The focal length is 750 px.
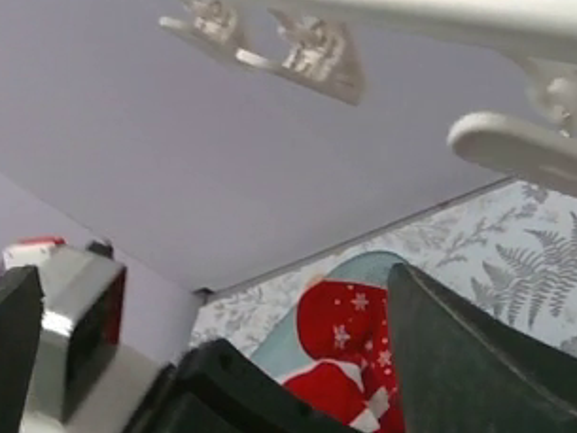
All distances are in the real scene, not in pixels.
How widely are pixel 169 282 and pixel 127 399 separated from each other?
844mm

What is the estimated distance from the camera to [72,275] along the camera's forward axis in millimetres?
230

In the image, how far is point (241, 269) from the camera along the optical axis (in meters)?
1.012

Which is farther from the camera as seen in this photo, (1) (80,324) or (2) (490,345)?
(1) (80,324)

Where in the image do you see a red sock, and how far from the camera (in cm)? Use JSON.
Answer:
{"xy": [345, 329], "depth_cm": 69.8}

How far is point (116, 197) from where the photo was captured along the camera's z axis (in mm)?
942

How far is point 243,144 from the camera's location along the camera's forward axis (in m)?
0.810

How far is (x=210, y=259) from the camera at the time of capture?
1012 mm

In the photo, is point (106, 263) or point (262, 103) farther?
point (262, 103)

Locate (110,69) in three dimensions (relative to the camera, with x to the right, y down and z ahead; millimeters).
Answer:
(-186, -154, 757)

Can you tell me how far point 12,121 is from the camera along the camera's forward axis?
86.0 cm

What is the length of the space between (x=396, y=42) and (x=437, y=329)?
1.900 feet

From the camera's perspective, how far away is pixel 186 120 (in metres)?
0.798

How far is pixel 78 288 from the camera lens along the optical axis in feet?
0.737

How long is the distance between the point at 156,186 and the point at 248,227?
0.126 metres

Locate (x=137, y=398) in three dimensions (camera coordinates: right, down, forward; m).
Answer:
(-0.050, 0.060, 0.245)
